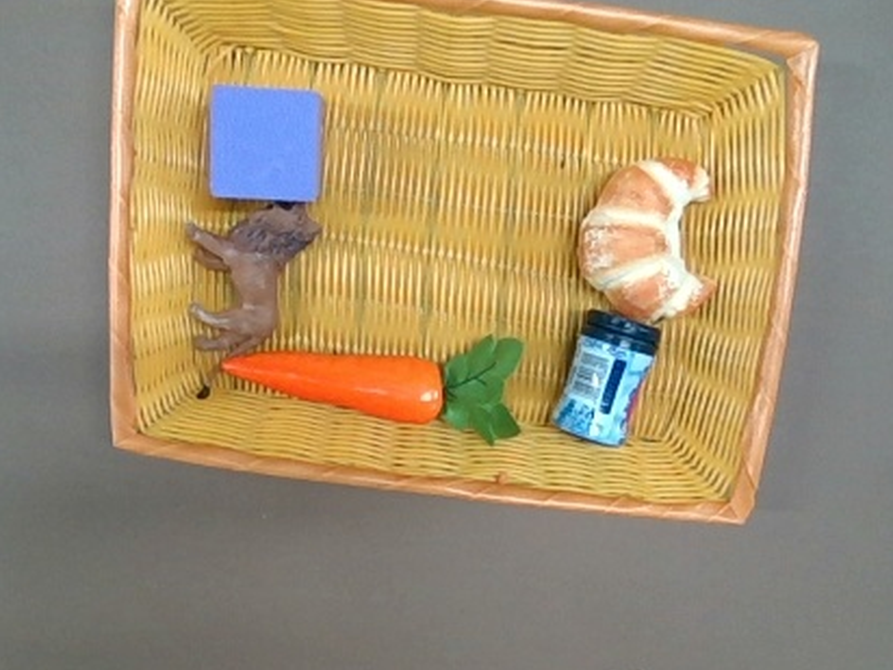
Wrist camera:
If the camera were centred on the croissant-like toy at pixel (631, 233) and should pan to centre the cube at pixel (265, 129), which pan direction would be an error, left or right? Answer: right
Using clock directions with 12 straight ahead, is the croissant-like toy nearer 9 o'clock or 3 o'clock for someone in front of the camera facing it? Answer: 9 o'clock
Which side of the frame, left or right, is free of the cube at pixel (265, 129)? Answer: right
